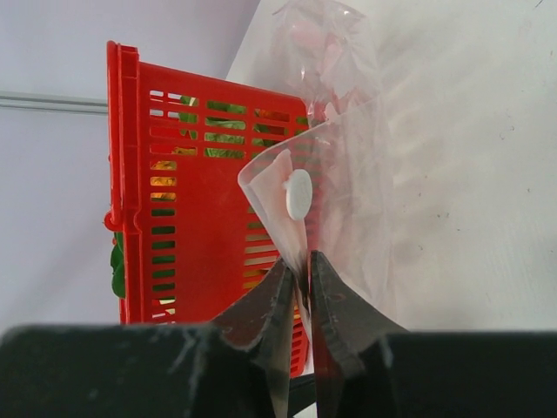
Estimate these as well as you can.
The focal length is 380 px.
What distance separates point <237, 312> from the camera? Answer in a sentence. The depth of point <237, 312> is 85mm.
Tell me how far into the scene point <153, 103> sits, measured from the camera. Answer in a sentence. Looking through the camera, point <153, 103> is about 331mm away.
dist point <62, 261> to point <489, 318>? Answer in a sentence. The estimated distance from point <489, 318> to point <62, 261> is 883mm.
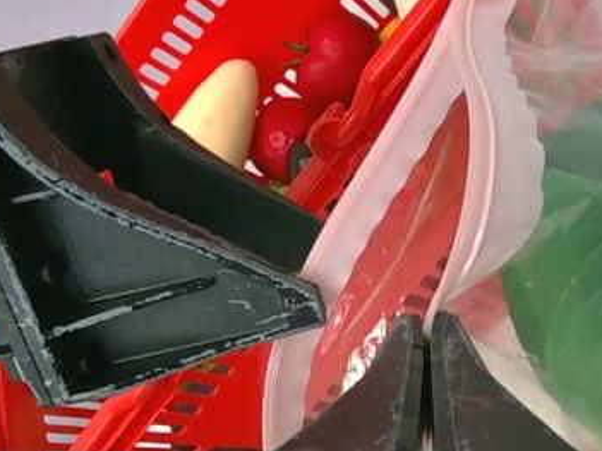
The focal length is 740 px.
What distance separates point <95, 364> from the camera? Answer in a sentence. The depth of point <95, 364> is 229mm.
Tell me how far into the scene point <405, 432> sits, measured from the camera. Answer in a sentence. Looking through the camera, point <405, 432> is about 87mm away.
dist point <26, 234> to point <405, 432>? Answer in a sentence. The estimated distance from point <405, 432> to point <26, 234> is 159mm.
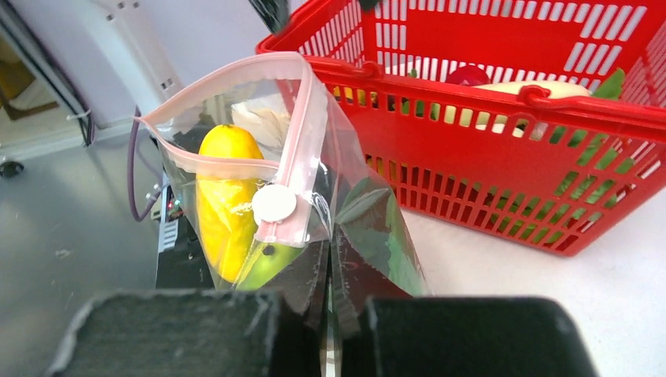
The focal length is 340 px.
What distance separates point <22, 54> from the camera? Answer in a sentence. The depth of point <22, 54> is 600mm.
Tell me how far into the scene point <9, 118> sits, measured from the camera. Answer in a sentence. Looking through the camera, point <9, 118> is about 2315mm away.
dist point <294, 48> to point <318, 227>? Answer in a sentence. The estimated distance from point <318, 227> to point <294, 48> is 370mm.
